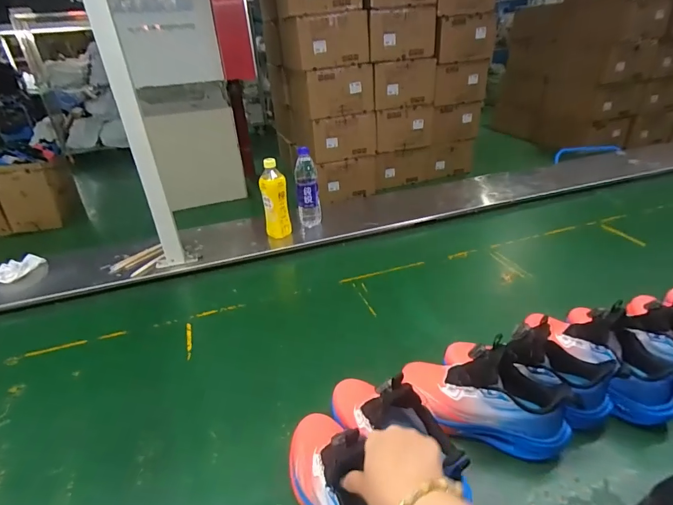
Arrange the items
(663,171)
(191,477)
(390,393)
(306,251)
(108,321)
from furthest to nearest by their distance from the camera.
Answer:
(663,171) > (306,251) > (108,321) > (191,477) > (390,393)

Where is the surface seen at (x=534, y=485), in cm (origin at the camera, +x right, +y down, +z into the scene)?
(26.0, 30.6, 51.1)

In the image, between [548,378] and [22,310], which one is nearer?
[548,378]

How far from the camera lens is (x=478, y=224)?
123.0 cm

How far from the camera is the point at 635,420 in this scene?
564mm

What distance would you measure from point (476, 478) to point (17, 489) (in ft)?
2.094

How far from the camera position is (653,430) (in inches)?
22.63

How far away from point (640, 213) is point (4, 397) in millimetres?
1646

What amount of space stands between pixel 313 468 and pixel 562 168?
189.9cm

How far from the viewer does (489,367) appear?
0.520 meters

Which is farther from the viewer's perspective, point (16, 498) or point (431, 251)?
point (431, 251)

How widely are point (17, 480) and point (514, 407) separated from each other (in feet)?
2.309

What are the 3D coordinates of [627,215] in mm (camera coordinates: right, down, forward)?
(916, -116, 1223)

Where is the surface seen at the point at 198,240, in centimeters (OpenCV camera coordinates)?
(-40.4, -3.4, 113.7)

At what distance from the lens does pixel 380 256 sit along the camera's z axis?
3.639ft

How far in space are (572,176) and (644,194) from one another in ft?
1.869

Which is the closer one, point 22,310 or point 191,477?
point 191,477

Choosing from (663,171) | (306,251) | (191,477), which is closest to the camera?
(191,477)

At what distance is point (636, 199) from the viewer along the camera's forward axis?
1.256 meters

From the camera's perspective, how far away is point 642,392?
55.2 centimetres

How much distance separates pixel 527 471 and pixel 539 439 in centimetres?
4.9

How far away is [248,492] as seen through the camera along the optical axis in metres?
0.517

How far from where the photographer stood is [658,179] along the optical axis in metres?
1.311
